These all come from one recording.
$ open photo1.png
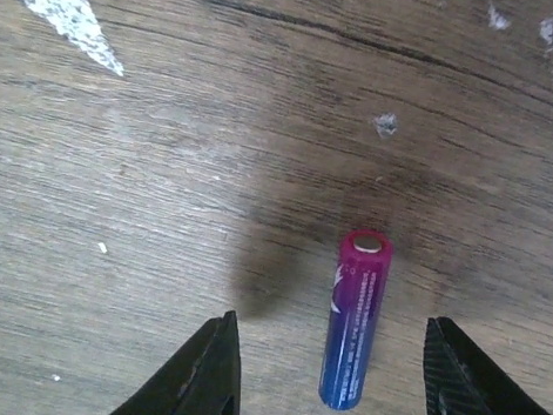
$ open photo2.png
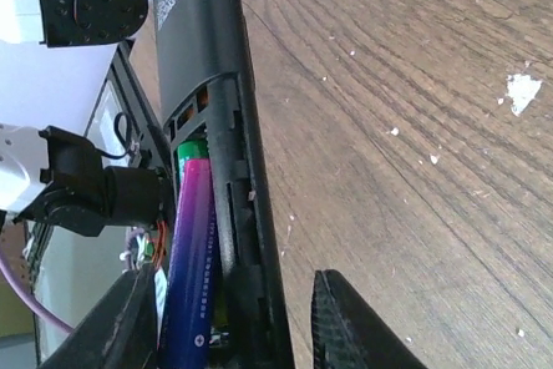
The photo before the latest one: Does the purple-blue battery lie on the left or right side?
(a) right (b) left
(a)
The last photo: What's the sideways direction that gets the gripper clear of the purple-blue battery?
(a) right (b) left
(a)
